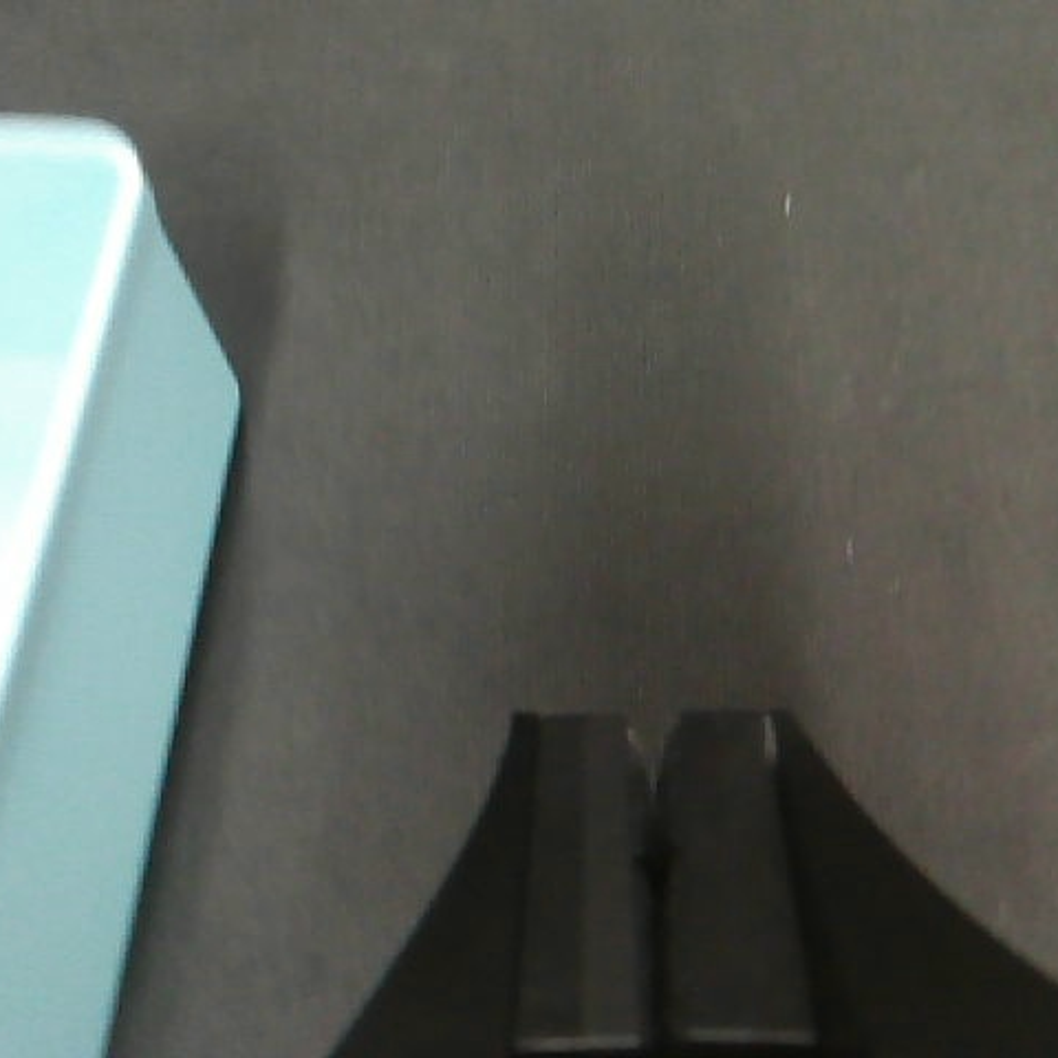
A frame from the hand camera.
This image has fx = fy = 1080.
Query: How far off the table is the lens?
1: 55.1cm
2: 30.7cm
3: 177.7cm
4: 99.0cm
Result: 2
